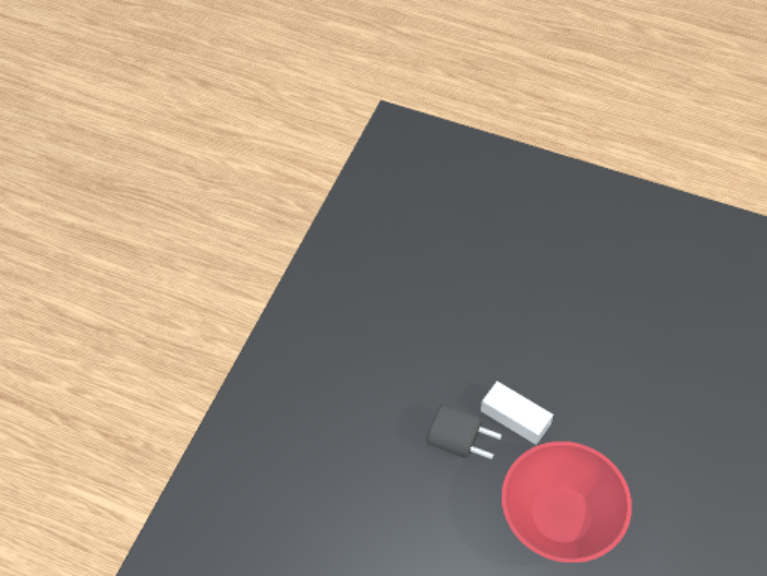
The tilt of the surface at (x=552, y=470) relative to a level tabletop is 45°.
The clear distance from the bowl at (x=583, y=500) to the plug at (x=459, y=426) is 0.03 m.
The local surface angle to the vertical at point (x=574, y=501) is 89°.
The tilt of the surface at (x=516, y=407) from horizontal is 0°.
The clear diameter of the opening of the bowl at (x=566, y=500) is 0.09 m.
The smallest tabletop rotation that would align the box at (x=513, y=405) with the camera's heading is 54°.
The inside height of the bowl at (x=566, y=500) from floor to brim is 0.03 m.
